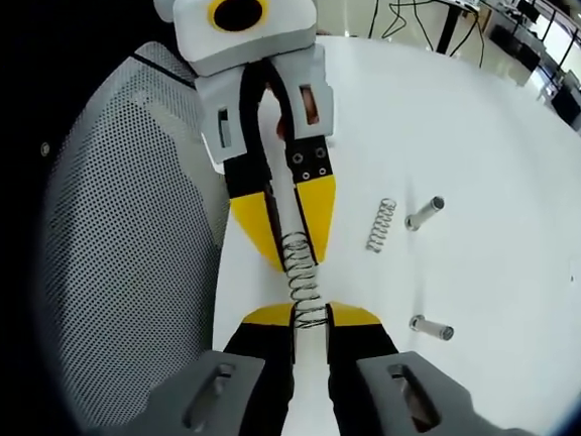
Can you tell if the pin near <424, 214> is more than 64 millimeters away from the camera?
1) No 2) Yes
2) Yes
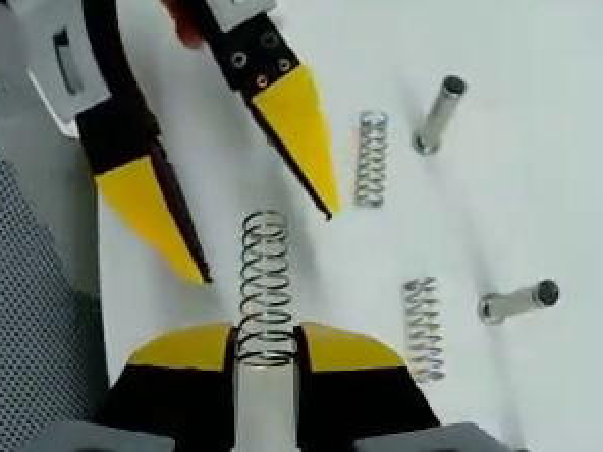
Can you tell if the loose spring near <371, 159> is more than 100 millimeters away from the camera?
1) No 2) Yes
2) Yes
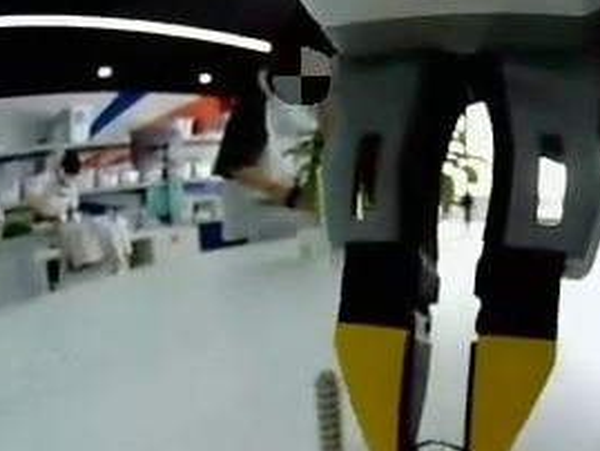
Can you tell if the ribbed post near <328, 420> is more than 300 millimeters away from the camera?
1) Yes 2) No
2) No
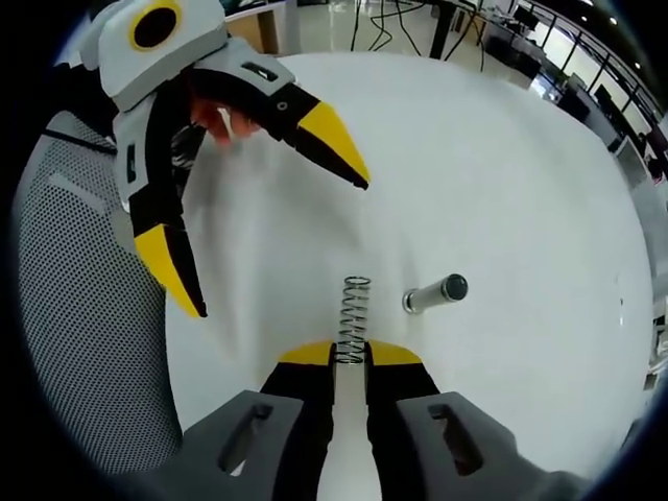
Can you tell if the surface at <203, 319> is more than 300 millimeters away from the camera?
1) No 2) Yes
1) No
